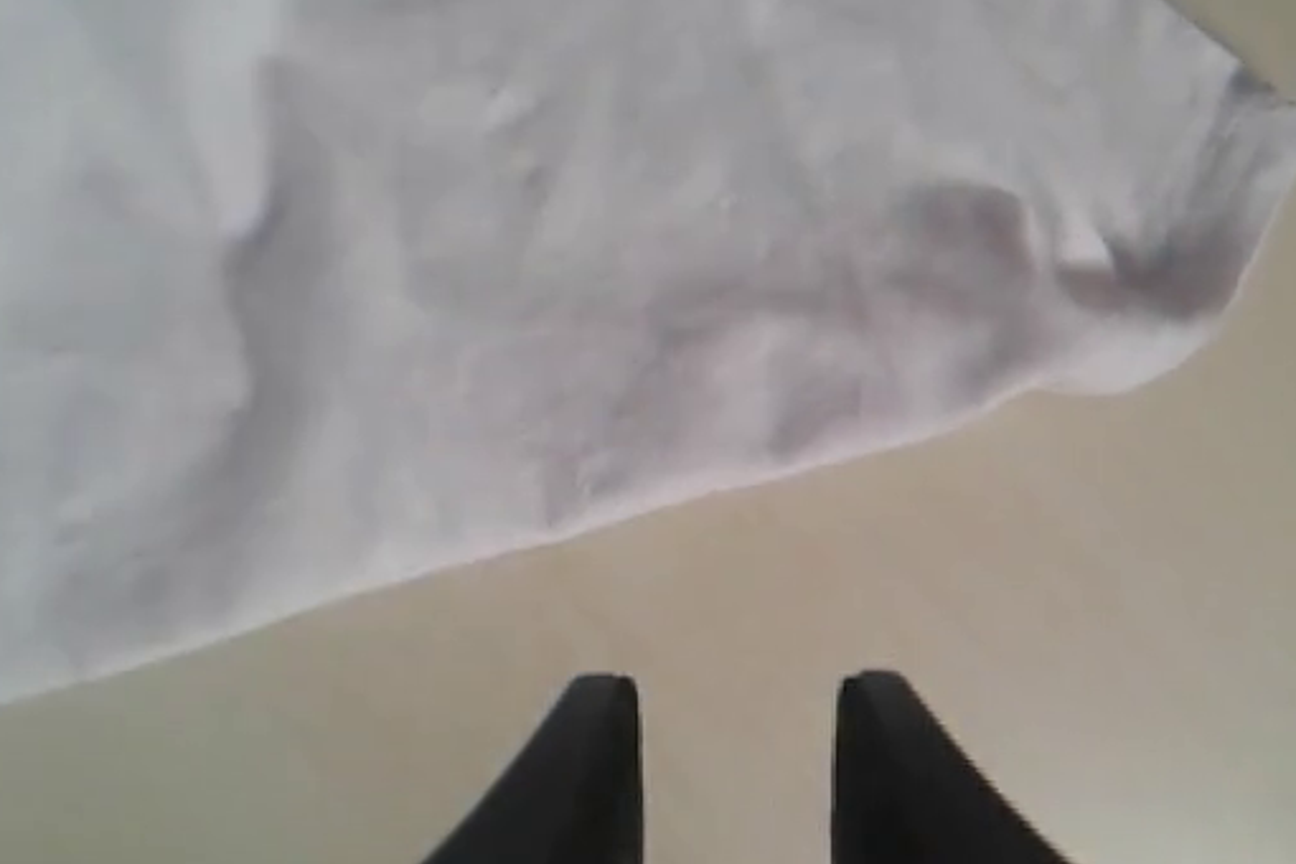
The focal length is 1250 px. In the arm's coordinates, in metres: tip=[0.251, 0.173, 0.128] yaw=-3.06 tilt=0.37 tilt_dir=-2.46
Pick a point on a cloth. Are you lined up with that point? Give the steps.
Cloth: at (405, 214)
Where the gripper would land: (511, 483)
Error right in the picture ≈ -0.020 m
Error up in the picture ≈ 0.053 m
Picture right, in the arm's axes = (cos(yaw), sin(yaw)) = (cos(-3.06), sin(-3.06)) = (-0.997, -0.082)
Picture up, in the arm's axes = (-sin(yaw), cos(yaw)) = (0.082, -0.997)
Move = error right × picture right + error up × picture up = -0.020 × (-0.997, -0.082) + 0.053 × (0.082, -0.997) = (0.024, -0.051) m
Target = tip + move = (0.251, 0.173) + (0.024, -0.051) = (0.275, 0.122) m
Distance to move = √(0.024² + (-0.051)²) = 0.056 m
Lined up (within 0.02 m)? 0.056 ≥ 0.02, so no
